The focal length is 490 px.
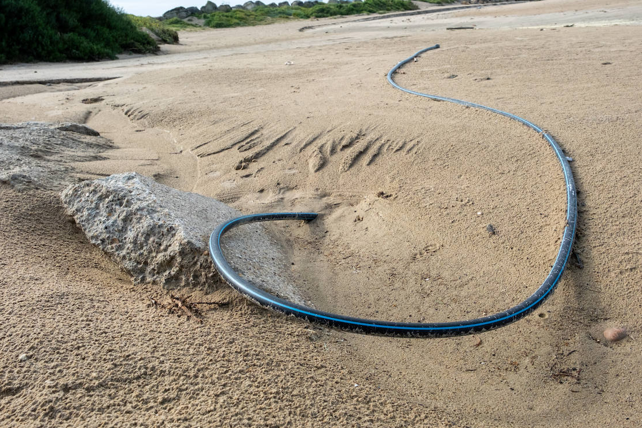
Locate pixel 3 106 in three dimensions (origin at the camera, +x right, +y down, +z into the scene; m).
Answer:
(-3.60, -1.22, 5.81)

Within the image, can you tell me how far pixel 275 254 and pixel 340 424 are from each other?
1312 mm

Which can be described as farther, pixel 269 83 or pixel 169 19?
pixel 169 19

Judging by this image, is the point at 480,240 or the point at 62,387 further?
the point at 480,240

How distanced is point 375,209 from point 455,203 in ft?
1.64

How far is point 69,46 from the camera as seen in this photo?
1142 cm

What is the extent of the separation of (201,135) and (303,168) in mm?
1371

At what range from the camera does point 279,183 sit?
3.66 m

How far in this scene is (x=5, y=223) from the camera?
8.41 feet

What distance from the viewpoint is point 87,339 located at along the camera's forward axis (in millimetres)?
1675

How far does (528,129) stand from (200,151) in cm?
270

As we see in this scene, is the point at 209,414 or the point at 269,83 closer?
the point at 209,414

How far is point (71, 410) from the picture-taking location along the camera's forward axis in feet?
4.58

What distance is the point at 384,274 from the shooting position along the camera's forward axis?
2.59 m

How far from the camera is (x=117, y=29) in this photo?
41.3 ft

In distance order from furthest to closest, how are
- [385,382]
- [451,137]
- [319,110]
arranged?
[319,110] > [451,137] > [385,382]

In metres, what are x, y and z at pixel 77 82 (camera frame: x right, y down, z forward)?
(-3.78, -2.05, 7.89)

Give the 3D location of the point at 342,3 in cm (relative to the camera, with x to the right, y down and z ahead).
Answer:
(128, -1195, 2792)

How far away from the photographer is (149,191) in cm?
263

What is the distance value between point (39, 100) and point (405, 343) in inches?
239

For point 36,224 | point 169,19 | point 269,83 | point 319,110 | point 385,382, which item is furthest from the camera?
point 169,19

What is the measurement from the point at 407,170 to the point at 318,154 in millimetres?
783

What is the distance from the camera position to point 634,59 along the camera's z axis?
16.4 feet
